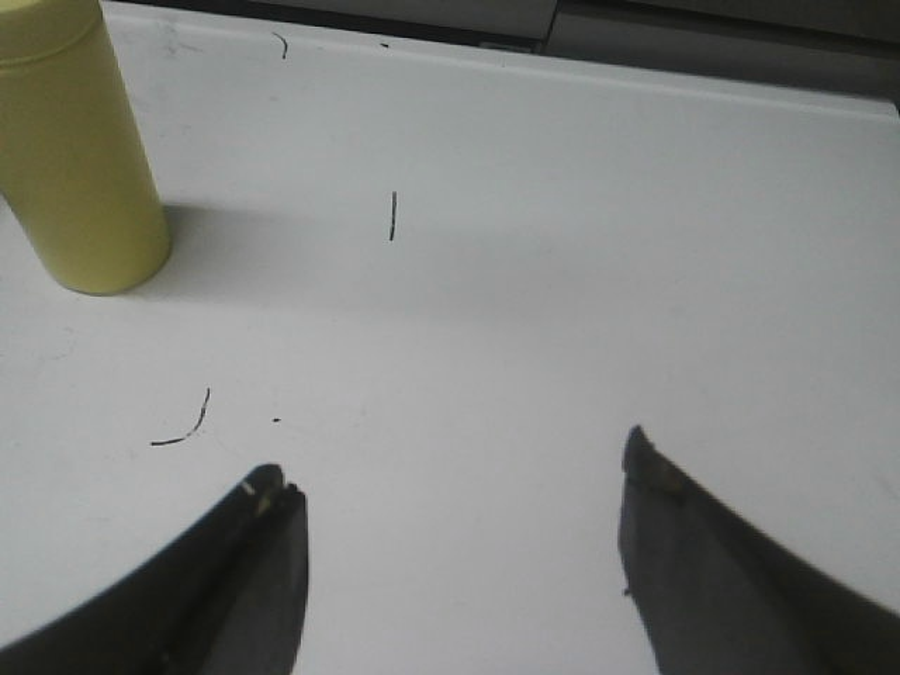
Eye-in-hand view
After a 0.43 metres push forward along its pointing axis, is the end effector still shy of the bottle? No.
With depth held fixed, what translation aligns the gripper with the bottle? Left by 0.161 metres, up by 0.022 metres.
